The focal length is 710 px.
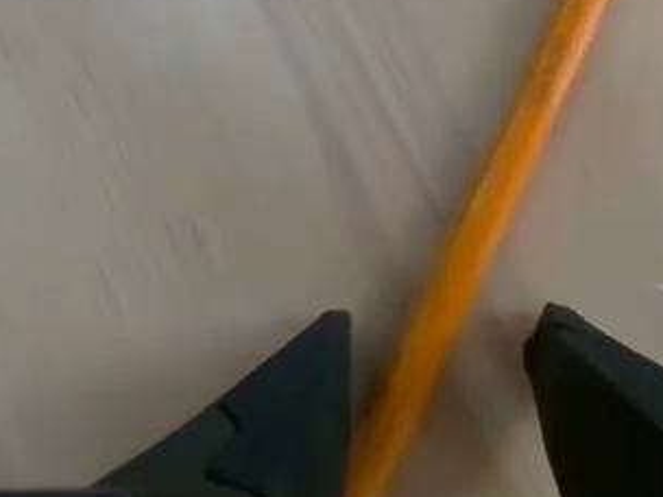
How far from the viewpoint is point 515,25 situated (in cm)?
9.8

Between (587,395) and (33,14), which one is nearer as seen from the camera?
(587,395)

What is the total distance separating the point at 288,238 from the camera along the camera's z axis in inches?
3.91

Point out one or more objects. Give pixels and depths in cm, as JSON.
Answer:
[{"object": "orange pencil", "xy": [526, 112], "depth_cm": 9.6}]

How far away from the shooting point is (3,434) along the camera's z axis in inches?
4.00

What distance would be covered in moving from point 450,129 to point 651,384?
4.2 cm

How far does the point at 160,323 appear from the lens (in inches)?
3.95

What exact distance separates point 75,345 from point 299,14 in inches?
2.19

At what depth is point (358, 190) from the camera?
0.099 metres

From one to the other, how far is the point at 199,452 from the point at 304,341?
28 mm

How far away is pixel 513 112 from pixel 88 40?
6.1cm

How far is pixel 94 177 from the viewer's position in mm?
102

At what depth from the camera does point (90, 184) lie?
102 mm

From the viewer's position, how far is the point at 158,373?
10.0cm

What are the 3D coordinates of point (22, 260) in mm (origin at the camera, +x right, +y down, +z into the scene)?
(-42, 2, 102)

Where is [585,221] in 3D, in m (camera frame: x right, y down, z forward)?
(0.035, -0.004, 0.096)
